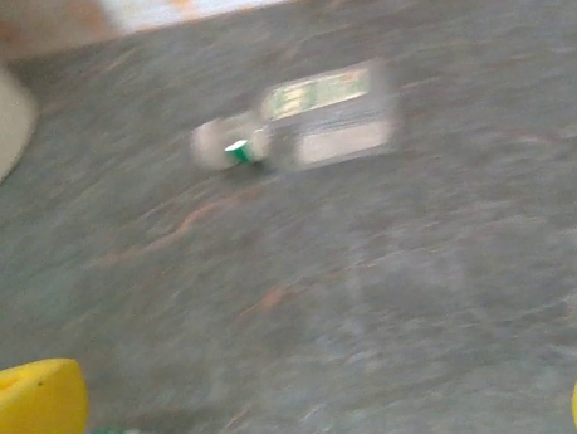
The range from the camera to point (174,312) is 383mm.
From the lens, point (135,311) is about 398mm away.
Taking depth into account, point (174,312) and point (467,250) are 220mm apart.
